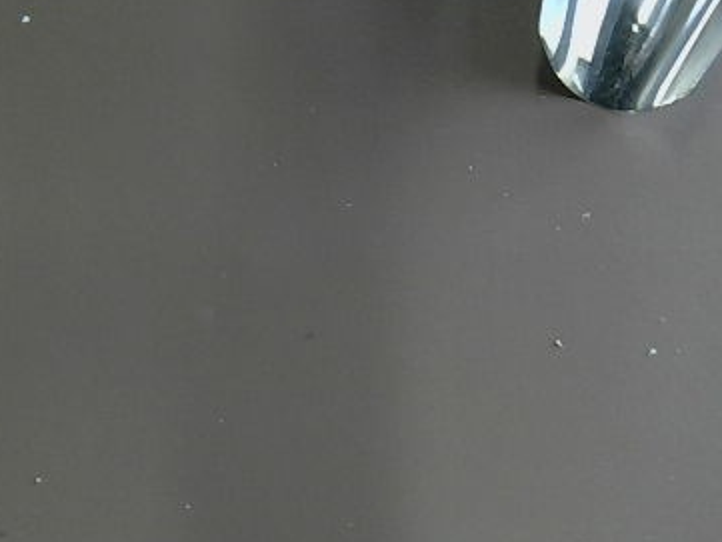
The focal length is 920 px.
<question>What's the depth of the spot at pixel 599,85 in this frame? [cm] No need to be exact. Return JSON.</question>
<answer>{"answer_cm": 38}</answer>
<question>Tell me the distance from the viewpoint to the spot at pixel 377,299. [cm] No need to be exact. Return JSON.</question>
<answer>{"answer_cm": 40}</answer>
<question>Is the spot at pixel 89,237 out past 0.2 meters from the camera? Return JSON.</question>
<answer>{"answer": true}</answer>
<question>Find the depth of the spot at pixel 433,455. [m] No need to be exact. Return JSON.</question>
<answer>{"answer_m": 0.39}</answer>
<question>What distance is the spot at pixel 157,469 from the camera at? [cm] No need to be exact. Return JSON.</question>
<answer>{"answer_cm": 41}</answer>
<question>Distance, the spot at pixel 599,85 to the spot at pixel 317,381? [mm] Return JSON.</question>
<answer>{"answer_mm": 172}</answer>
